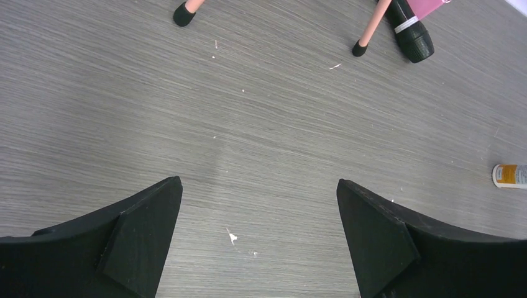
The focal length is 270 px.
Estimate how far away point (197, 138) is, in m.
0.327
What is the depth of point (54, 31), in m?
0.274
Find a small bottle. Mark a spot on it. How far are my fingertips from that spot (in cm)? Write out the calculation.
Where the fingertips would meet: at (257, 182), depth ~ 14.9 cm
Small bottle: at (509, 174), depth ~ 53.6 cm
Forward = object depth - fingertip depth = 53.6 - 14.9 = 38.7 cm
Right of the fingertips ~ 50.0 cm
Down from the fingertips ~ 3.1 cm
Straight-line distance = sqrt(forward**2 + right**2 + down**2) = sqrt(38.7**2 + 50.0**2 + 3.1**2) = 63.3 cm
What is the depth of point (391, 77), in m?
0.461
